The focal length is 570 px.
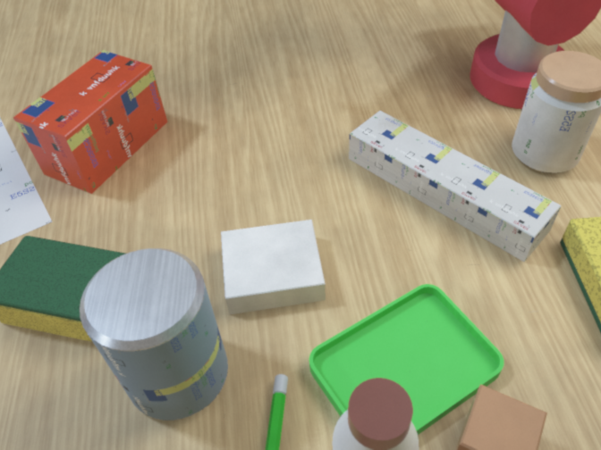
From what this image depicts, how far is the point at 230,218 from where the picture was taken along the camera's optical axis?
1.751 ft

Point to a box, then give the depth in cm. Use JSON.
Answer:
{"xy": [271, 267], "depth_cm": 46.4}

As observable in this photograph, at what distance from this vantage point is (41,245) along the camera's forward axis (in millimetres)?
473

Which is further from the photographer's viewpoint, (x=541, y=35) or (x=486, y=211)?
(x=541, y=35)

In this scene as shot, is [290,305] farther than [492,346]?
Yes

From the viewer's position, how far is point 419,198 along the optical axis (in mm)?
534

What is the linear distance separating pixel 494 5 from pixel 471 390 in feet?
1.878

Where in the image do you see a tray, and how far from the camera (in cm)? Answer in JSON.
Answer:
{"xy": [410, 355], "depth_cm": 43.0}

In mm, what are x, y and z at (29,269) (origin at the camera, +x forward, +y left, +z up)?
(458, 210, -35)

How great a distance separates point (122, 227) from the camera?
1.747ft

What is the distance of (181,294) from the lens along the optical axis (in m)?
0.348

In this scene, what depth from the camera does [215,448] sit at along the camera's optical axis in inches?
15.60

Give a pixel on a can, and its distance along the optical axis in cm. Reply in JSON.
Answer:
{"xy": [156, 331], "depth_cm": 33.2}

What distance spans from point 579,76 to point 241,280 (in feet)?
1.121

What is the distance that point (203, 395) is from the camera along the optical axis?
0.399 meters

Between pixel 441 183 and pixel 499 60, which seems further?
pixel 499 60

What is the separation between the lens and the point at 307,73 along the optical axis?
0.678 metres

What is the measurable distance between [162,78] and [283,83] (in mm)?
143

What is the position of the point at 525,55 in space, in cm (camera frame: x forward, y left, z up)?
(59.1, -23.7, 17.9)

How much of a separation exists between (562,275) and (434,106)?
24.5 centimetres
